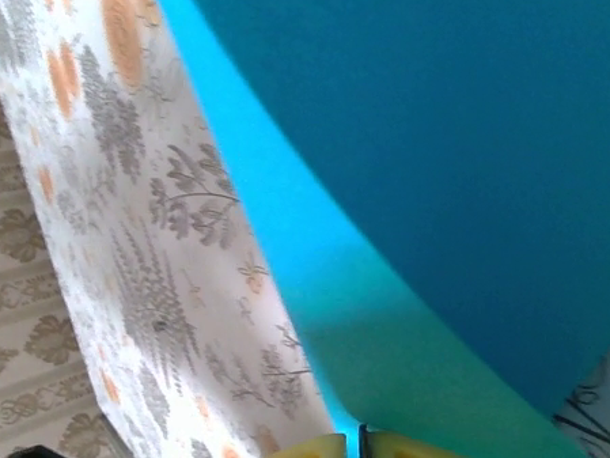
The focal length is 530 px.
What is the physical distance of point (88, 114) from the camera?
0.939 ft

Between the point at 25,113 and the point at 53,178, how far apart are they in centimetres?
8.1

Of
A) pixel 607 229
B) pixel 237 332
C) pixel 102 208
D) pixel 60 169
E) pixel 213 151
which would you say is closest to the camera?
pixel 607 229

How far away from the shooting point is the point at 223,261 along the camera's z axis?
18.0 centimetres

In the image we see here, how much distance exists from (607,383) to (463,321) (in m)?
0.023

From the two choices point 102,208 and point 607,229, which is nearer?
point 607,229

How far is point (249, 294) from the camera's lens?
168mm

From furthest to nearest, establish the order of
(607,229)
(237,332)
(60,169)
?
1. (60,169)
2. (237,332)
3. (607,229)

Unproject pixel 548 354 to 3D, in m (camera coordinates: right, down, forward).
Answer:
(0.030, 0.016, 0.063)

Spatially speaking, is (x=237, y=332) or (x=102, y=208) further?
(x=102, y=208)

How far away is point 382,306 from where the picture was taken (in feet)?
0.241

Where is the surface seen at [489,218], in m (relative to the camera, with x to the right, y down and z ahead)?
(0.021, -0.001, 0.060)

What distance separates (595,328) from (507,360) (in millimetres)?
12

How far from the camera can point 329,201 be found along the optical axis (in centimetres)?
7.2

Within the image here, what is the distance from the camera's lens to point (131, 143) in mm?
235

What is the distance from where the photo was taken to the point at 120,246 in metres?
0.308

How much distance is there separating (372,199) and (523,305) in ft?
0.075

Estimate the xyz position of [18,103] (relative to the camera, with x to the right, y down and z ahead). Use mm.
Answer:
(-263, -115, 515)

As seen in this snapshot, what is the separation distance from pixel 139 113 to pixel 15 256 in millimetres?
569

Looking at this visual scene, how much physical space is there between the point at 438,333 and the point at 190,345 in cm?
18.9

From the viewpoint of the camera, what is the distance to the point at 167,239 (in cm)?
22.7

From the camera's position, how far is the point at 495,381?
68 millimetres

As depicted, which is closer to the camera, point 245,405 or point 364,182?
point 364,182
